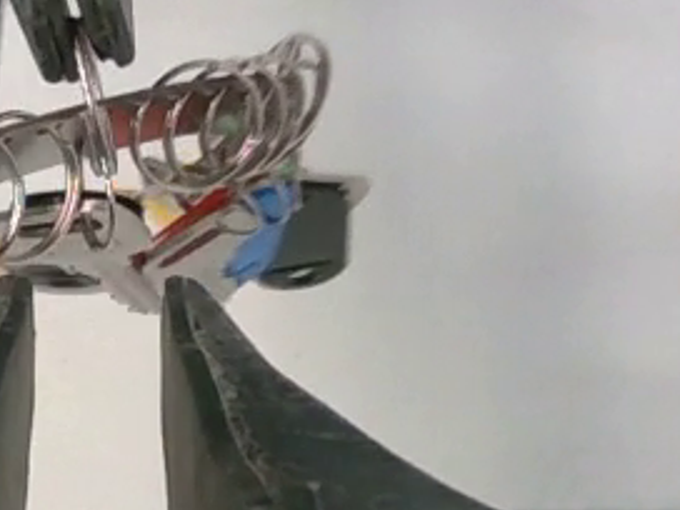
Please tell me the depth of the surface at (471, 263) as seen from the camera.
about 48.5 cm

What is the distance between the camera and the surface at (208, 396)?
about 10.0 cm

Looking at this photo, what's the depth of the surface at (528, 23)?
about 52.6 cm

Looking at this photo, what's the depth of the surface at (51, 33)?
about 14.1 cm

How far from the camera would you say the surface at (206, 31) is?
about 48.9 cm

